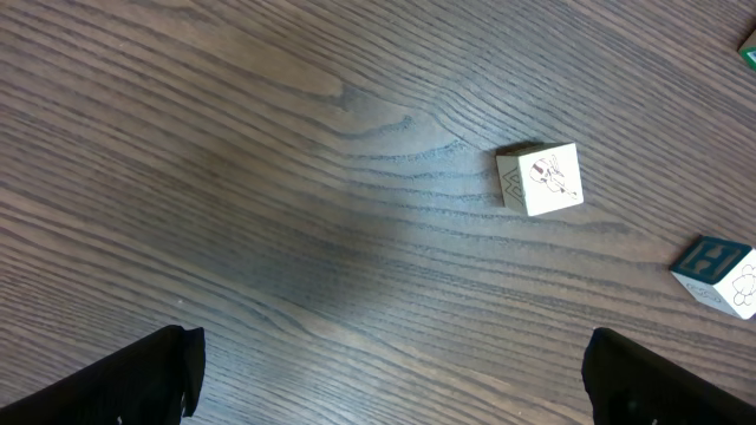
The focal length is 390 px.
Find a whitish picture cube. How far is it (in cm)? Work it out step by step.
Pixel: (539, 169)
Opposite edges: (534, 146), (547, 211)
Apparent span = sqrt((547 - 534)**2 + (211 - 146)**2) = 66 px
Real span ~ 3.3 cm
Distance = focal length * real span / apparent span = 390 * 3.3 / 66 = 19.5 cm
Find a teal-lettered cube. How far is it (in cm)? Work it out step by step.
Pixel: (715, 267)
Opposite edges: (710, 305), (724, 240)
Apparent span = sqrt((724 - 710)**2 + (305 - 240)**2) = 66 px
Real span ~ 3.9 cm
Distance = focal length * real span / apparent span = 390 * 3.9 / 66 = 23.0 cm
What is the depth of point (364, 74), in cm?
20.3
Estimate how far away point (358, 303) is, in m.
0.22
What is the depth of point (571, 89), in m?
0.21
